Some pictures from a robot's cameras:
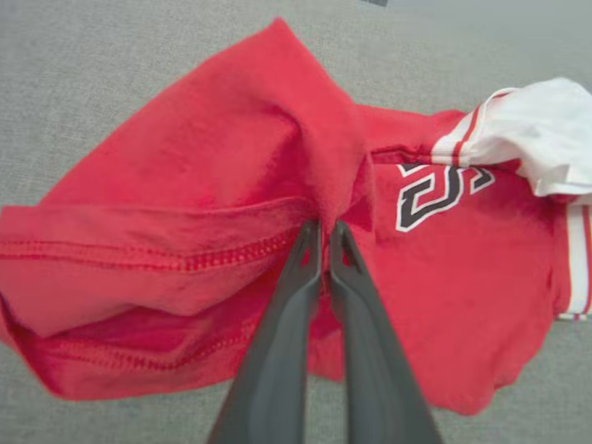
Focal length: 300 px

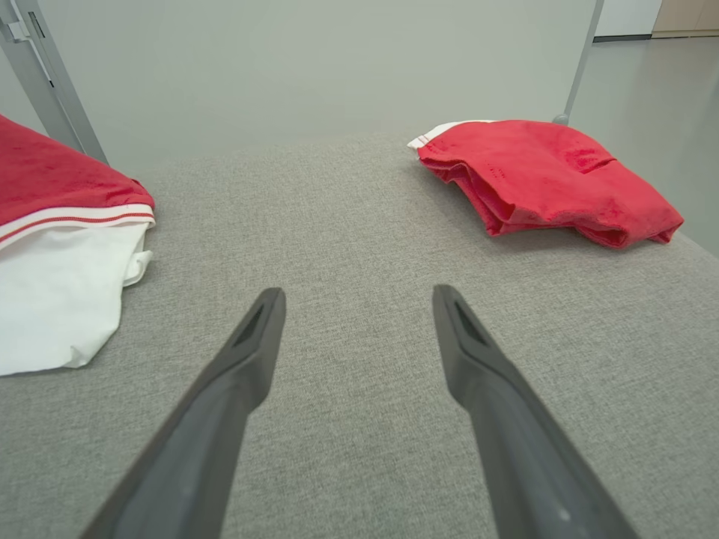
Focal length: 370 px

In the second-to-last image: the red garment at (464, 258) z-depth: 0.166m
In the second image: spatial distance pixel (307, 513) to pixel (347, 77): 0.707m
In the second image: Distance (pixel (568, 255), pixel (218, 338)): 0.231m
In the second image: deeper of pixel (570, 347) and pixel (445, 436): Pixel (570, 347)
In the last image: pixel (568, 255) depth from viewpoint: 0.256m
